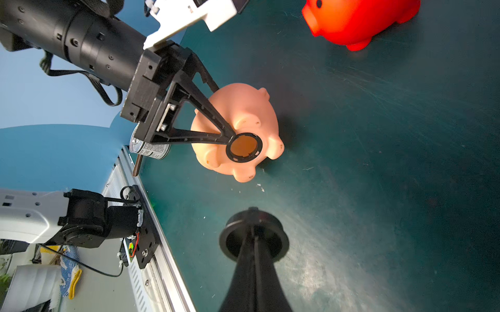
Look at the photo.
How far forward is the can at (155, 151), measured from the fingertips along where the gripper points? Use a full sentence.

Along the gripper's pointing direction, the can at (155, 151) lies ahead of the fingertips by 307 mm.

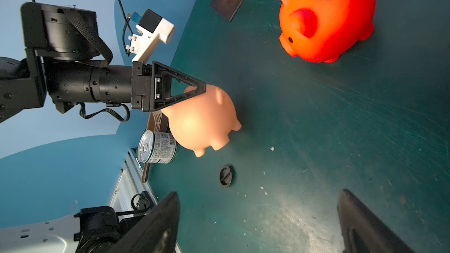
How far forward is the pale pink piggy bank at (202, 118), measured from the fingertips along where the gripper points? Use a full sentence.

Along the gripper's pointing direction, the pale pink piggy bank at (202, 118) lies ahead of the fingertips by 180 mm.

